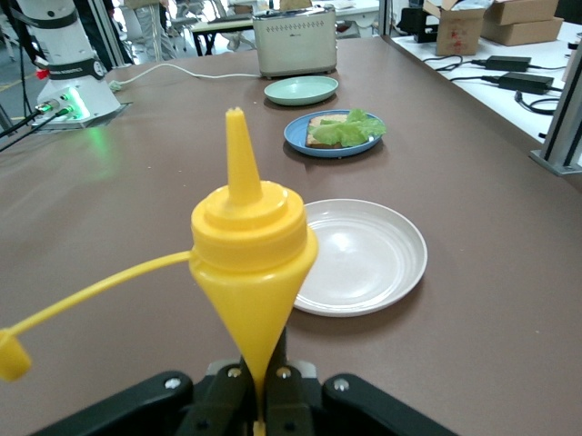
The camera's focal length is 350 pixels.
Determine whether the bottle located at (255, 253) is positioned farther from the camera than the point at (499, 45).
=> No
Camera distance of the point at (7, 224) (cm)? Number only.
=> 58
The point at (425, 57) vs the point at (435, 94), which is nearer the lens?
=> point at (435, 94)
